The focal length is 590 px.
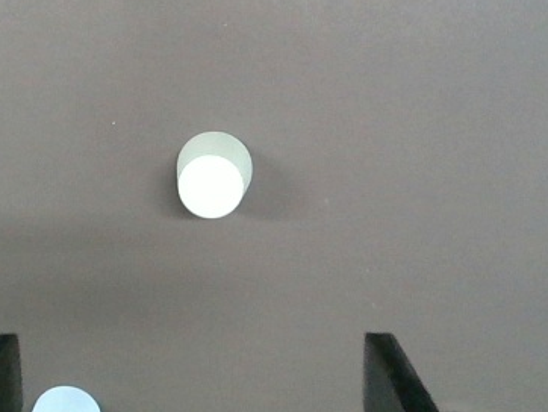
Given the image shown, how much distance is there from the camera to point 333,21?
0.561 meters

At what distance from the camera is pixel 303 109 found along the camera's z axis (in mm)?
581

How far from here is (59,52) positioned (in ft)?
1.803

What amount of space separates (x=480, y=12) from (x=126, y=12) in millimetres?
343

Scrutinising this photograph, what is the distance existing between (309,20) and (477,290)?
0.329 metres

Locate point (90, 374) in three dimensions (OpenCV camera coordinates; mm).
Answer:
(-200, 182, 638)

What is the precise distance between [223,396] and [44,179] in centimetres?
30.1

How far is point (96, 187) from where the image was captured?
58.6 cm

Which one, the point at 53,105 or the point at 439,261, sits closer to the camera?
the point at 53,105

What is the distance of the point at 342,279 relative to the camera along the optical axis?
62.8cm

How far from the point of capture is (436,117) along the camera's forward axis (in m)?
0.592

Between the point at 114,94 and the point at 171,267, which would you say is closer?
the point at 114,94

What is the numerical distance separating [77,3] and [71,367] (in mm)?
383

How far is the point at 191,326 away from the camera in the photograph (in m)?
0.631

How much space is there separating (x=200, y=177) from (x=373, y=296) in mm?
246

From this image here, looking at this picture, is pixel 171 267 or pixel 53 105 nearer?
pixel 53 105

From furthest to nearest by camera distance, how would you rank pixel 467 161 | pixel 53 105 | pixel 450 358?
pixel 450 358 > pixel 467 161 > pixel 53 105

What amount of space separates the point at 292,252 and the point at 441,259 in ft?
0.502

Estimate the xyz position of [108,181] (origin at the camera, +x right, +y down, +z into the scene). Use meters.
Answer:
(-0.169, -0.025, 0.585)

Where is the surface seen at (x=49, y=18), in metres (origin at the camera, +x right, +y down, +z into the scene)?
(-0.220, -0.182, 0.541)

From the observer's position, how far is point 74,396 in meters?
0.634

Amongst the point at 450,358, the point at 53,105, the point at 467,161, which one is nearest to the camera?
the point at 53,105

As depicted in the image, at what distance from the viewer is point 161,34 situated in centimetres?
55.3
